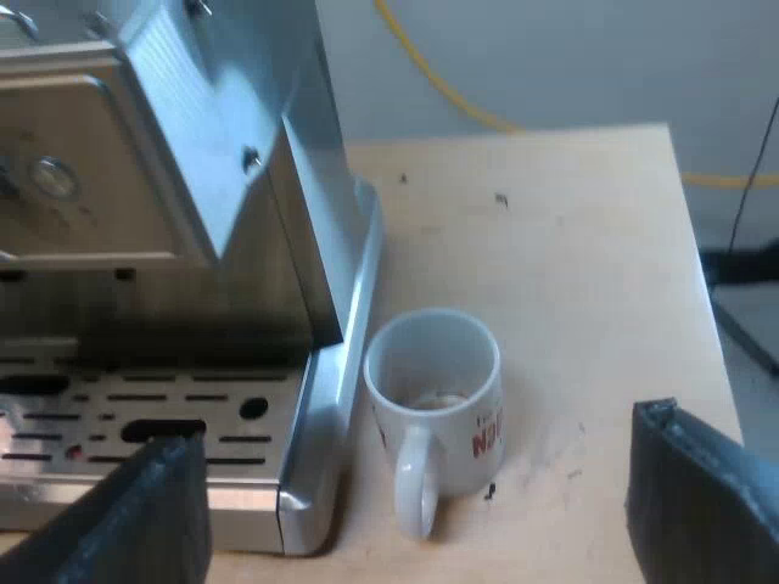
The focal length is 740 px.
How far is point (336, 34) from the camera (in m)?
1.173
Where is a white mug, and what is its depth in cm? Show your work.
Pixel: (433, 359)
Edges: (419, 310), (461, 494)
Span in pixels = sqrt((461 - 419)^2 + (494 - 310)^2) = 189 px
Physical span: about 12.1 cm
Distance = focal length * physical span / span in pixels = 740 * 12.1 / 189 = 47.4 cm
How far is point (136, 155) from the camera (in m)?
0.280
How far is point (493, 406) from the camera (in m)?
0.440
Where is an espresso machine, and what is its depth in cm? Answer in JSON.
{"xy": [190, 230], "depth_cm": 30.6}
